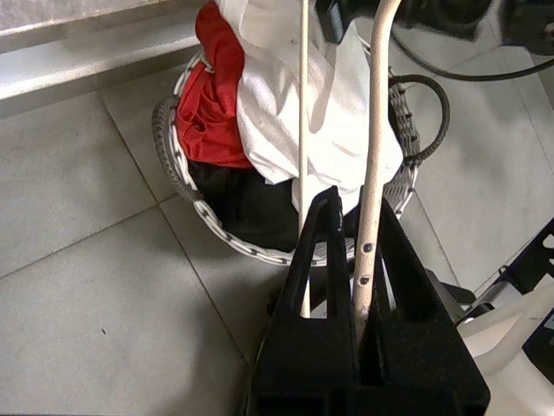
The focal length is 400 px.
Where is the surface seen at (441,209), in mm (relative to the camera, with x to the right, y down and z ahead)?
(452, 4, 1066)

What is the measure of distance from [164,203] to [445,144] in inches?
30.26

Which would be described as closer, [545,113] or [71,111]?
[71,111]

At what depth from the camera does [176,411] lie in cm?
76.6

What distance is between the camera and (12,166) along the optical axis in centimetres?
71.3

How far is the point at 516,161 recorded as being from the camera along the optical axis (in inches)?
47.56

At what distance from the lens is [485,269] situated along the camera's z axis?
1.116 m

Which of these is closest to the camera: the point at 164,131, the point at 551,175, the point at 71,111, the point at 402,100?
the point at 164,131

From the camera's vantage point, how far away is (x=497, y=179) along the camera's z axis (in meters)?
1.167

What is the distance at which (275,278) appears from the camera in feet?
2.832

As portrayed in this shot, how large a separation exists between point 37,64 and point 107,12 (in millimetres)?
159

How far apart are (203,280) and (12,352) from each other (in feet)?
1.053

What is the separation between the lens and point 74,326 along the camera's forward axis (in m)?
0.717

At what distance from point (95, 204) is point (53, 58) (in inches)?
9.83

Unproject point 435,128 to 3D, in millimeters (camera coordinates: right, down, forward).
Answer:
(439, -220, 1076)

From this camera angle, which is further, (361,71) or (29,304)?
(29,304)

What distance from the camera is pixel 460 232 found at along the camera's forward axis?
1.089 m

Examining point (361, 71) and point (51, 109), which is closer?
point (361, 71)

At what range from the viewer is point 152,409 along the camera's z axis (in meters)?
0.752

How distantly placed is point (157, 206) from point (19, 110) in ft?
0.886

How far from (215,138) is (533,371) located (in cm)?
40.4

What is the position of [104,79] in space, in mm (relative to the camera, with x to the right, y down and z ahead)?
(-304, -229, 750)

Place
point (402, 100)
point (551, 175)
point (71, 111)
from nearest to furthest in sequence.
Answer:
point (402, 100) → point (71, 111) → point (551, 175)
